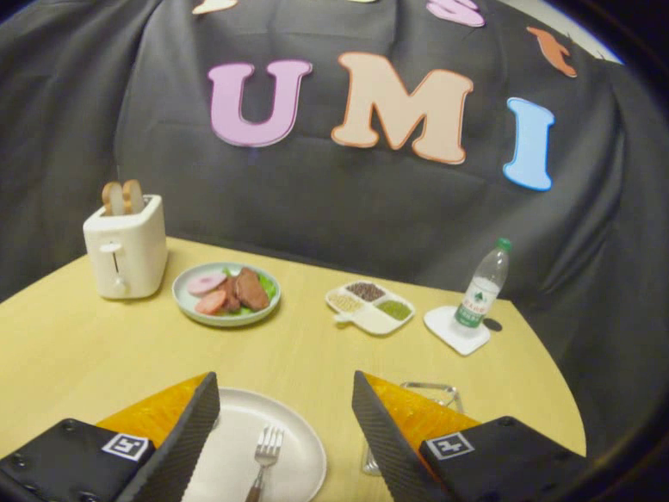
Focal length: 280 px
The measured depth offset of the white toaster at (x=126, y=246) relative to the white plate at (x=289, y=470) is 18 centimeters.
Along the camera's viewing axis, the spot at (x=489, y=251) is 76 centimeters out.
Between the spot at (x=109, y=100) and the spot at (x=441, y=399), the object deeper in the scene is the spot at (x=109, y=100).
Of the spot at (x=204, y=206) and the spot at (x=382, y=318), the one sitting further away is the spot at (x=204, y=206).
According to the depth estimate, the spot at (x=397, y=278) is 83 centimeters from the camera.
